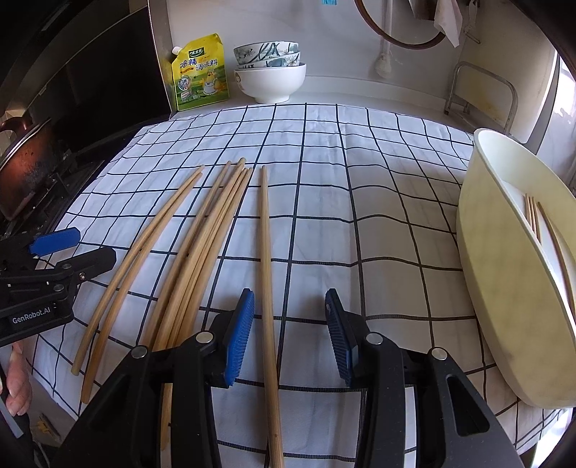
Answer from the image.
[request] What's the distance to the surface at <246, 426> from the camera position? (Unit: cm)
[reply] Somewhere near 8.5 cm.
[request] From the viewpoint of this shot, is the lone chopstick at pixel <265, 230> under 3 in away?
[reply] no
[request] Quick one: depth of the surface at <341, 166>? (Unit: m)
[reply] About 0.211 m from the camera.
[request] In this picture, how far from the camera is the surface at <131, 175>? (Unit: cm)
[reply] Looks like 23.2 cm.
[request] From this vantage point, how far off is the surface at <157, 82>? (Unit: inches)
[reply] Around 12.2 in.
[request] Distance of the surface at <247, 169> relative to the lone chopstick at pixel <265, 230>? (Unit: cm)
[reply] Roughly 8.6 cm in a straight line.
